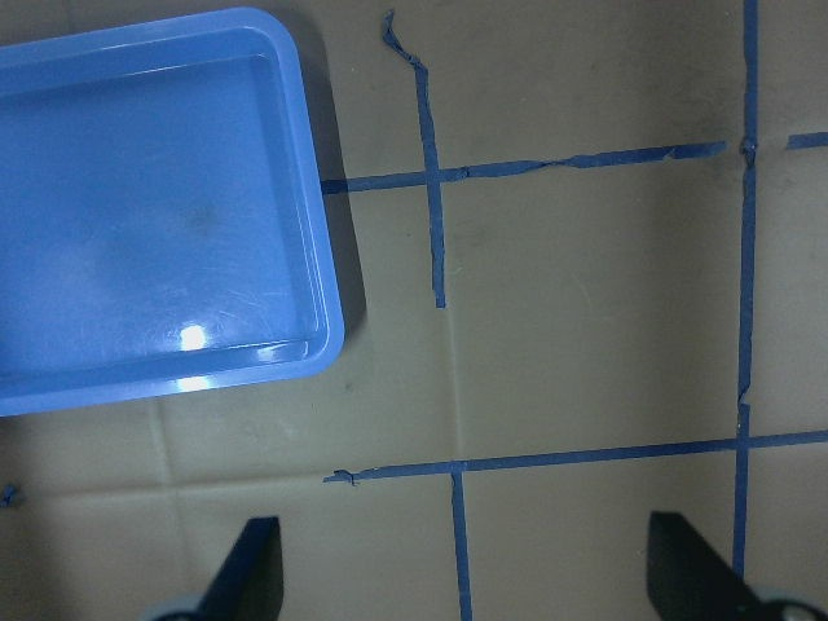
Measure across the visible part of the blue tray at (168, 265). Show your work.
True size ~ 26.1 cm
Edge pixels: (126, 27), (174, 392)
Size in the image = sqrt((174 - 126)**2 + (392 - 27)**2) = 368 px
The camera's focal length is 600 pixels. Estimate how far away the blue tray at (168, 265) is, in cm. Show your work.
Distance = focal length * true size / size in the image = 600 * 26.1 / 368 = 42.6 cm
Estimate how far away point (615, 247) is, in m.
0.464
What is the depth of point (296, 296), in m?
0.474
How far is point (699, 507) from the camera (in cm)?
50.9
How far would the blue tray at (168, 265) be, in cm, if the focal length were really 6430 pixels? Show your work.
Distance = focal length * true size / size in the image = 6430 * 26.1 / 368 = 456.0 cm
